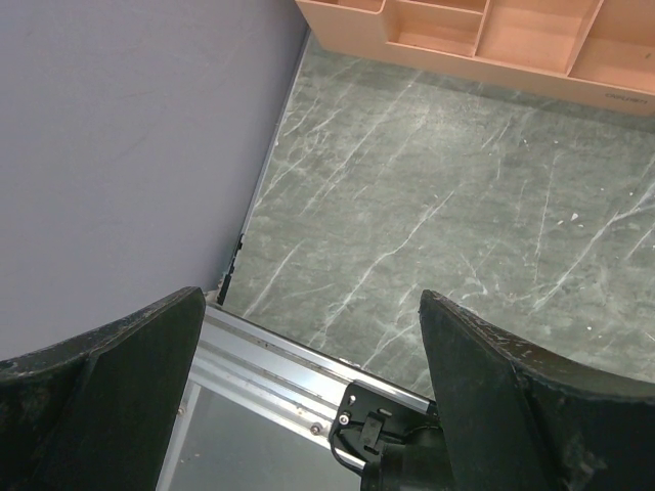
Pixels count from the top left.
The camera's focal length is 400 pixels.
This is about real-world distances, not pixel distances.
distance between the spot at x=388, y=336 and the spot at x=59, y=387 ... 363 mm
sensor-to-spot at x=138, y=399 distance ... 98 mm
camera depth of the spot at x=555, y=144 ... 373 mm
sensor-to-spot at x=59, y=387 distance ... 68 mm
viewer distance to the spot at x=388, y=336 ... 408 mm
